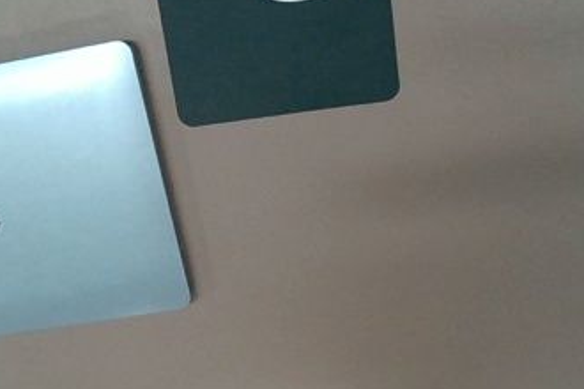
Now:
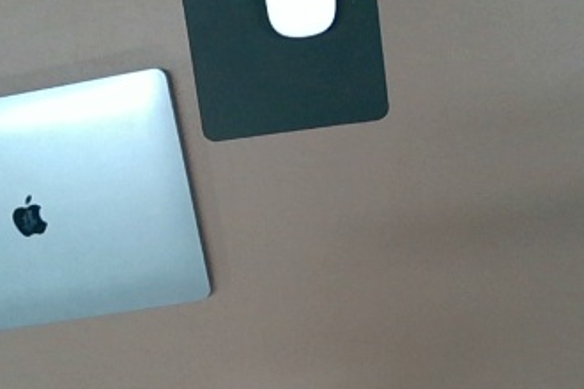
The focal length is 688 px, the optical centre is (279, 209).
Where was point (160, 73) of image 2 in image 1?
[124, 46]
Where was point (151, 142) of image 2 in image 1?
[116, 128]
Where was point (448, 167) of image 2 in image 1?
[469, 155]
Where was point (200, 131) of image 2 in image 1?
[175, 115]
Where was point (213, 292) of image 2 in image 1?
[194, 299]
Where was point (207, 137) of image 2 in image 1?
[184, 121]
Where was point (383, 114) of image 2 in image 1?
[392, 93]
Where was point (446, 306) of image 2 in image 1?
[464, 314]
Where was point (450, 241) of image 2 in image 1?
[469, 241]
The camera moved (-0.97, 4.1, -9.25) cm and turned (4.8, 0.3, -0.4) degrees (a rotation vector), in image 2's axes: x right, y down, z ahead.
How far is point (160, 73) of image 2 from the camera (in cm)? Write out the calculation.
Same point in image 1: (124, 46)
Lens distortion: small
With the camera's turn undone = (124, 46) rotated by (-4.8, -0.3, 0.4) degrees = (124, 105)
Disparity in x = 124 - 160 = -36 px
Pixels from centre = 124 - 279 = -155 px
Depth = (focal length * move right - pixels from centre * move ahead) / disparity = (688 * (-0.97) - (-155) * (-9.25)) / (-36) = (-667.36 - 1433.75) / (-36) = -2101.11 / (-36) = 58.4 cm
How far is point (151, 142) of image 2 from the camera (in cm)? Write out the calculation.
Same point in image 1: (116, 128)
Lens distortion: small
With the camera's turn undone = (116, 128) rotated by (-4.8, -0.3, 0.4) degrees = (114, 185)
Disparity in y = 185 - 142 = 43 px
Pixels from centre = 185 - 209 = -24 px
Depth = (focal length * move down - pixels from centre * move ahead) / disparity = (688 * 4.1 - (-24) * (-9.25)) / 43 = (2820.8 - 222) / 43 = 2598.8 / 43 = 60.4 cm
